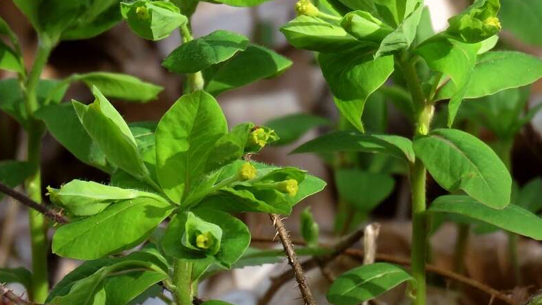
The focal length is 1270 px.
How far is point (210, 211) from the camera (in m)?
0.340
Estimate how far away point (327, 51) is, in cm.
35.5
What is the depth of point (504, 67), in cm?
36.6
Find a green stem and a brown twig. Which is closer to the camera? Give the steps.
Green stem: pixel (37, 177), depth ≈ 41.4 cm
Brown twig: pixel (301, 284), depth ≈ 35.8 cm
Comparison: 35.8 < 41.4
Closer: brown twig
